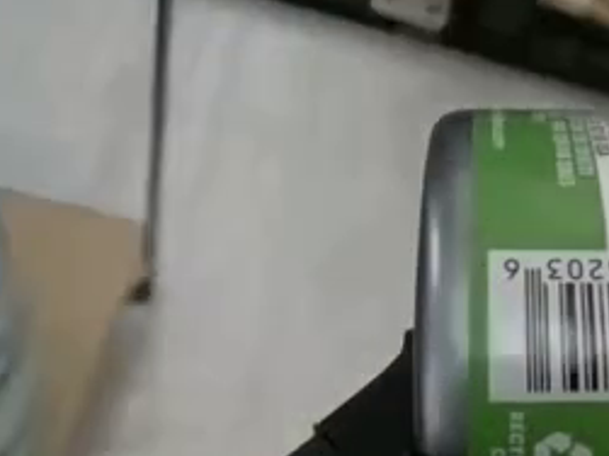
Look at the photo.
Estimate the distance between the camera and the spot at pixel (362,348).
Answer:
0.379 m
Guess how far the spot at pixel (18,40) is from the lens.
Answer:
0.462 m
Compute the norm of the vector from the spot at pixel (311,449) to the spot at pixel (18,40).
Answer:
0.434 m
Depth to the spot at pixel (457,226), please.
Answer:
0.077 m
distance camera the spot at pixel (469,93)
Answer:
0.502 m
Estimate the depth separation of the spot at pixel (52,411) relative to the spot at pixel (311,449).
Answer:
0.221 m
